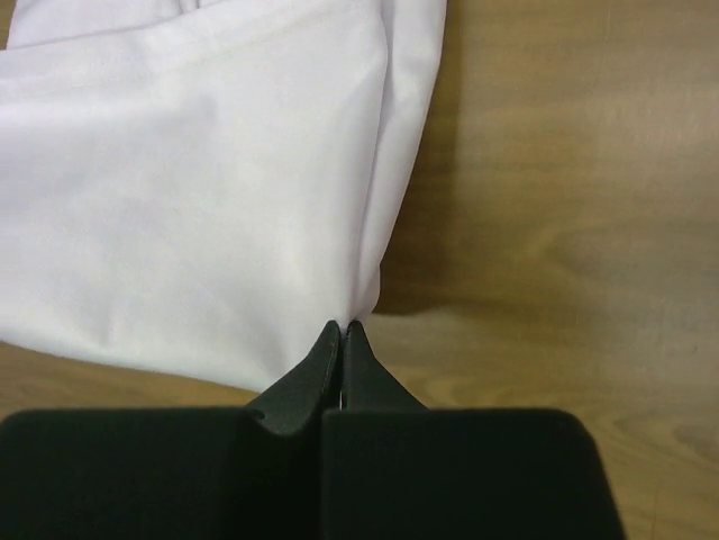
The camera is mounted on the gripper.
Depth to the point at (264, 468), please. (Unit: cm) Just the number.
4.5
Depth to the point at (279, 95), please. (Unit: cm) Just the number.
19.0
Depth to the point at (155, 72), please. (Unit: cm) Just the number.
21.0
Depth to the point at (625, 420), please. (Unit: cm) Just the number.
17.3
